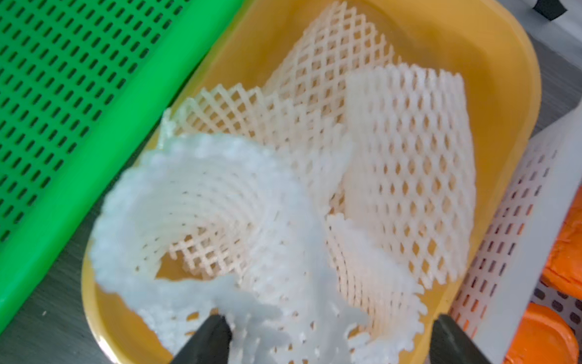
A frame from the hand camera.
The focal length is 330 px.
Compared to the white basket at (x=545, y=175), how much farther from the lens is the spot at pixel (x=499, y=208)? -> 3.6 centimeters
Distance, the white basket at (x=545, y=175) to the spot at pixel (x=7, y=139)? -> 29.7 centimeters
What is the depth value of the spot at pixel (x=191, y=97)? -> 15.4 centimeters
Which of these two is further from the camera: the spot at pixel (x=7, y=139), the spot at pixel (x=473, y=310)? -> the spot at pixel (x=7, y=139)
the spot at pixel (x=530, y=225) vs the spot at pixel (x=531, y=52), which is further away -> the spot at pixel (x=531, y=52)
Depth reading at the spot at pixel (x=97, y=291)? -> 16.5 centimeters
